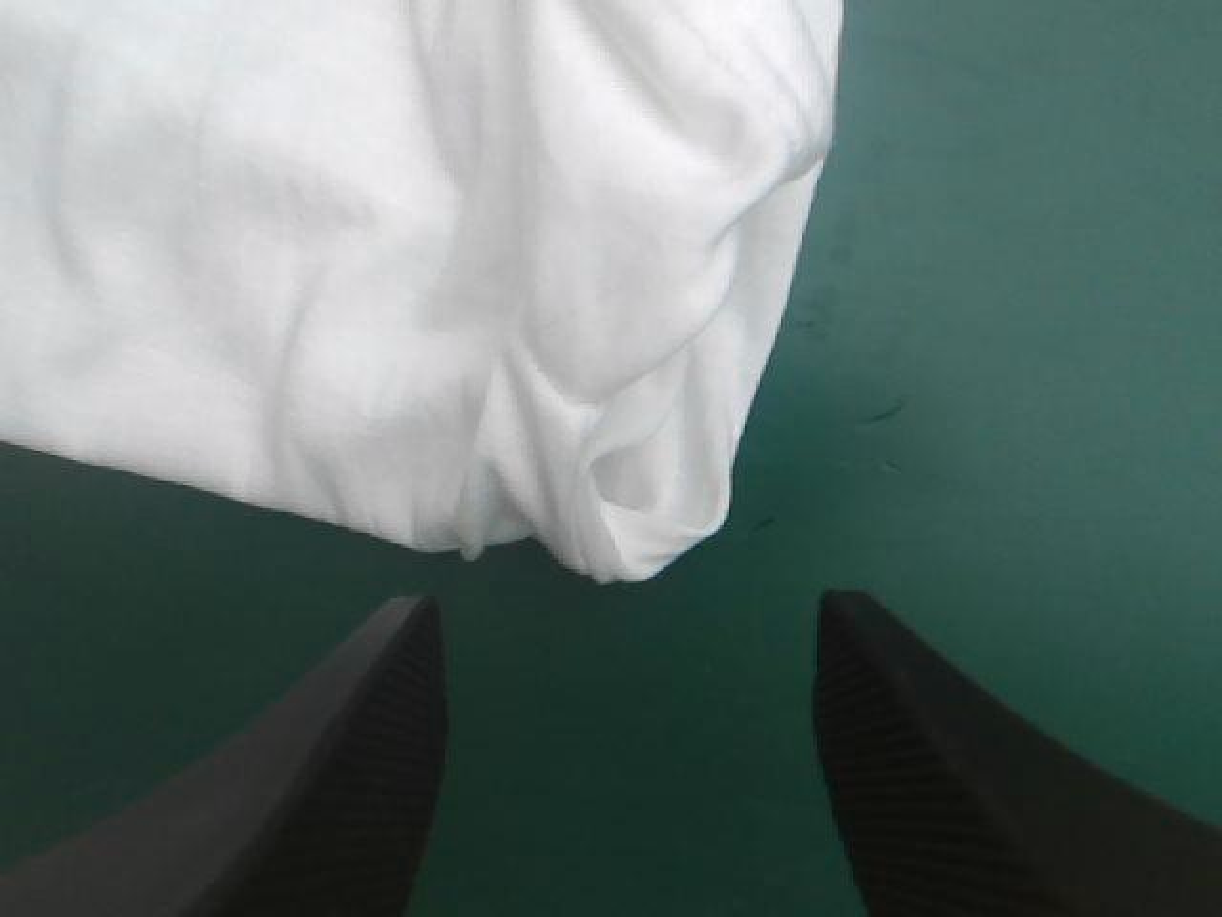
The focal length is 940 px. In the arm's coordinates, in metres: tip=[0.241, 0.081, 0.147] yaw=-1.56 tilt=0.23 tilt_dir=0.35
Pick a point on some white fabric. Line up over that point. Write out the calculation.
White fabric: at (426, 276)
Going straight down, the gripper lands at: (638, 542)
Offset right in the image ≈ -0.042 m
Offset up in the image ≈ 0.048 m
Image right, in the arm's axes = (cos(yaw), sin(yaw)) = (cos(-1.56), sin(-1.56)) = (0.011, -1.000)
Image up, in the arm's axes = (-sin(yaw), cos(yaw)) = (1.000, 0.011)
Move = offset right × image right + offset up × image up = -0.042 × (0.011, -1.000) + 0.048 × (1.000, 0.011) = (0.048, 0.043) m
Target = tip + move = (0.241, 0.081) + (0.048, 0.043) = (0.289, 0.124) m
Distance to move = √(0.048² + 0.043²) = 0.064 m
Lined up before moving (within 0.02 m)? 0.064 ≥ 0.02, so no
